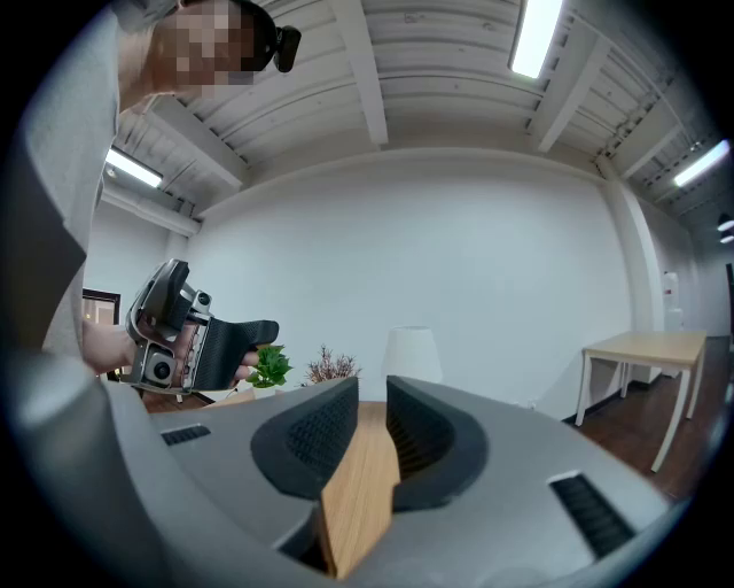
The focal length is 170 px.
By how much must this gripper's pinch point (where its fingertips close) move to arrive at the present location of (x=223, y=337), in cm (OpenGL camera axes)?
(-16.3, 0.0, -5.8)

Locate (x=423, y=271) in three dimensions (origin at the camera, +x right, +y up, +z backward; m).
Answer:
(0.412, 0.147, -1.231)

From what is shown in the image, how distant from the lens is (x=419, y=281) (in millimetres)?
1231

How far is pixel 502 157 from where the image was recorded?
45.48 inches

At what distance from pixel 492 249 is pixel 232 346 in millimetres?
1511

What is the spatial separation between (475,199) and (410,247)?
0.718m

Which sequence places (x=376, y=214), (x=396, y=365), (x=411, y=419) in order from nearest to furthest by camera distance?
(x=411, y=419) < (x=396, y=365) < (x=376, y=214)

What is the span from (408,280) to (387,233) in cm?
41.8

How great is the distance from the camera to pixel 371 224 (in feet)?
4.513

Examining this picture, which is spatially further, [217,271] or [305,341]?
[217,271]

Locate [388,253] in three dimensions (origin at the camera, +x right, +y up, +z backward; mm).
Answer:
(158, 297, -1312)

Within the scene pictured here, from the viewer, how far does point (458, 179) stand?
1.250m

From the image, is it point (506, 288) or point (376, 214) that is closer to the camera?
point (506, 288)

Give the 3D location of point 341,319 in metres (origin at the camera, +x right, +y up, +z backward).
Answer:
(-0.210, -0.223, -1.342)

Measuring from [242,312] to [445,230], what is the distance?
210.6 cm

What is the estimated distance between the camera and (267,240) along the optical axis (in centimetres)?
164.1

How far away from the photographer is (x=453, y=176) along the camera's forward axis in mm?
1262

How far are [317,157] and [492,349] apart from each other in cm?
233.1

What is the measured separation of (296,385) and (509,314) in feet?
5.983

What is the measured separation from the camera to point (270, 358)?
26.52 inches

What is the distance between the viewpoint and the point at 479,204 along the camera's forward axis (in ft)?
3.886

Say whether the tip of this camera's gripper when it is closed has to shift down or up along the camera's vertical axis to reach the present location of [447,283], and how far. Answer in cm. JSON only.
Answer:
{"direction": "up", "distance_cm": 11.4}

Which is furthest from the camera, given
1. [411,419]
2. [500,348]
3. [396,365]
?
[500,348]

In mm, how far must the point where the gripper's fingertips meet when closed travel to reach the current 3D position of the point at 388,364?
470

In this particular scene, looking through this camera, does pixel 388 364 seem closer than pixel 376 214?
Yes

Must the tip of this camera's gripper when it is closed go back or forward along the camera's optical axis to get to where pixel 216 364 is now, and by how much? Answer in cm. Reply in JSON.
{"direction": "forward", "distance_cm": 4.4}

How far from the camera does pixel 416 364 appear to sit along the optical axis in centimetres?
48.5
